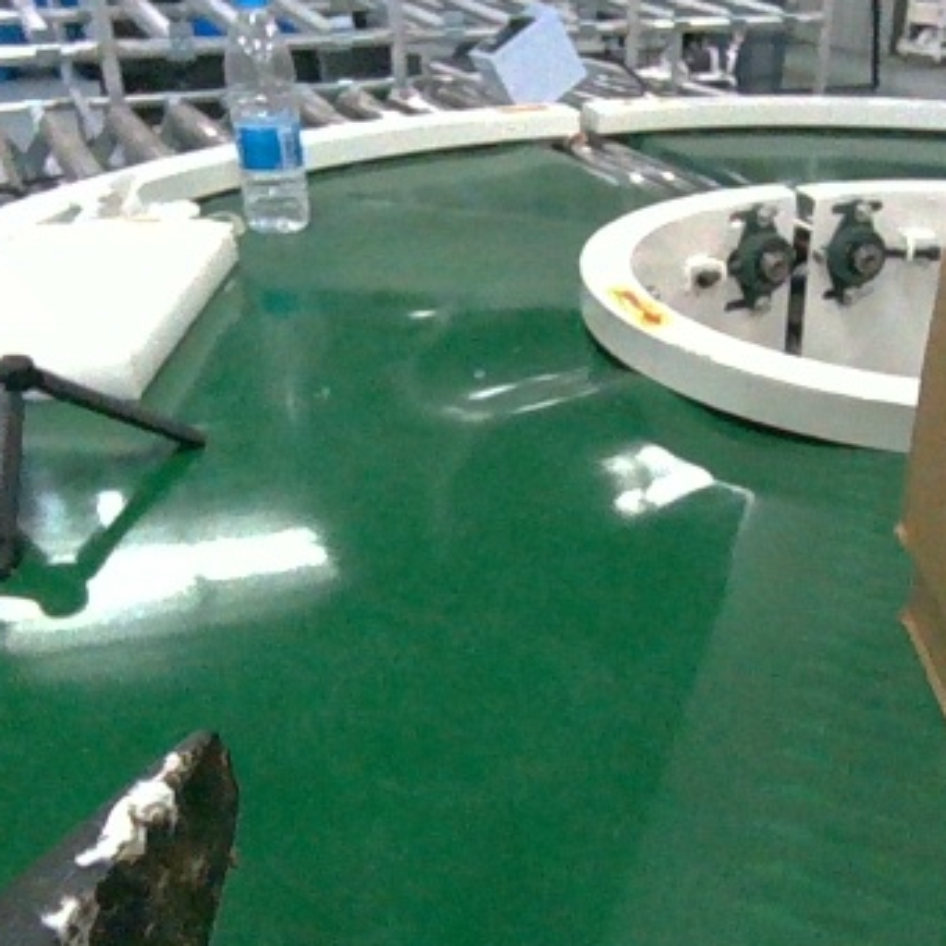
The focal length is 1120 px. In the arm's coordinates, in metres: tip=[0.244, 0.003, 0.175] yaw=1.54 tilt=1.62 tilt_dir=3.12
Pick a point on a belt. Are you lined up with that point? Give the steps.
Belt: at (475, 653)
Going straight down, the gripper lands: below the picture
Gap right in the picture ≈ -0.067 m
Gap up in the picture ≈ 0.335 m
Picture right, in the arm's axes = (cos(yaw), sin(yaw)) = (cos(1.54), sin(1.54)) = (0.031, 1.000)
Picture up, in the arm's axes = (-sin(yaw), cos(yaw)) = (-1.000, 0.031)
Move = gap right × picture right + gap up × picture up = -0.067 × (0.031, 1.000) + 0.335 × (-1.000, 0.031) = (-0.337, -0.057) m
Goal = tip + move = (0.244, 0.003) + (-0.337, -0.057) = (-0.093, -0.054) m
Distance to move = √((-0.337)² + (-0.057)²) = 0.342 m
Lined up (within 0.02 m)? 0.342 ≥ 0.02, so no
